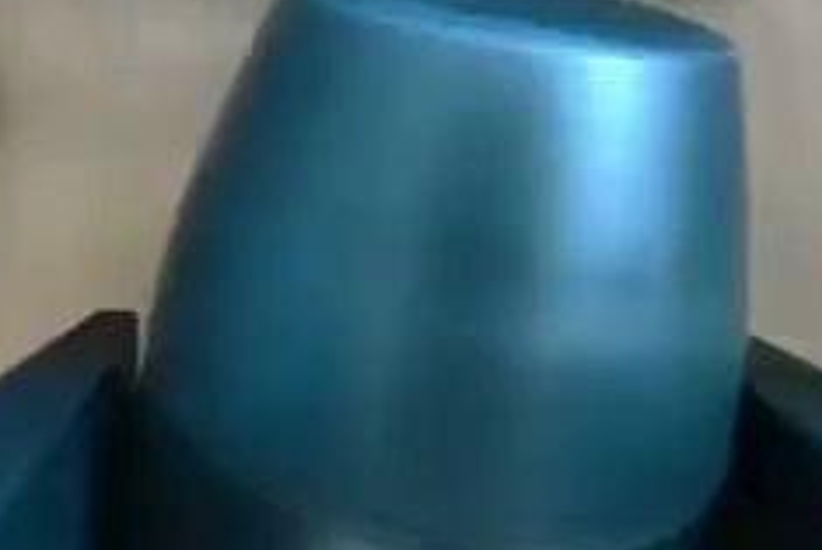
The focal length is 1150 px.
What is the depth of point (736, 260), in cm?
8.3
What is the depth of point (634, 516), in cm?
7.7
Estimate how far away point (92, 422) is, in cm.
8.4
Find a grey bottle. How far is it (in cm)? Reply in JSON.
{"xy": [435, 425], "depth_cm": 7.4}
